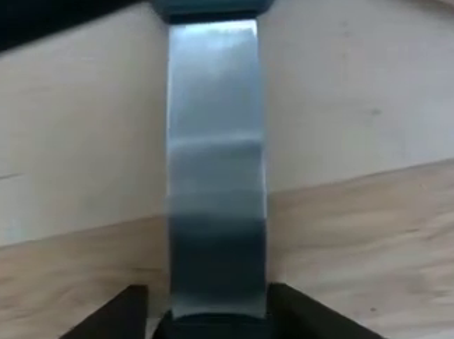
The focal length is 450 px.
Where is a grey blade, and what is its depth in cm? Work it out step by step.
Position in the image: (214, 96)
Edge pixels: (213, 23), (218, 312)
Size in pixels = √((218 − 213)² + (312 − 23)²) = 289 px
Physical size ≈ 5.0 cm
Depth = focal length × physical size / size in pixels = 450 × 5.0 / 289 = 7.8 cm
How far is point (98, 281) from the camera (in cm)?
9.8
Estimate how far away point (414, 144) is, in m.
0.089
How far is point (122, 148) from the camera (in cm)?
8.8
